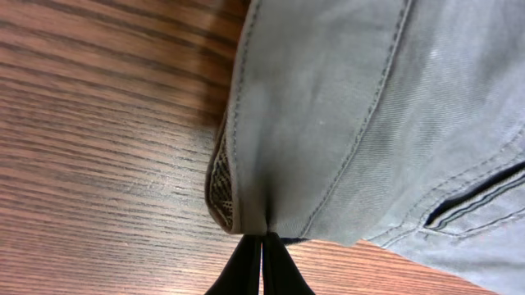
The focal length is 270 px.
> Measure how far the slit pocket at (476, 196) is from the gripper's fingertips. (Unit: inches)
The distance from the fingertips to the slit pocket at (476, 196) is 4.7 inches.
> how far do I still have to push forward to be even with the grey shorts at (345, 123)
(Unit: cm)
Projected onto the approach axis, the distance from the fingertips to the grey shorts at (345, 123) comes to 3.2 centimetres.
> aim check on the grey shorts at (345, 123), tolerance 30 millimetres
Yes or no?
no
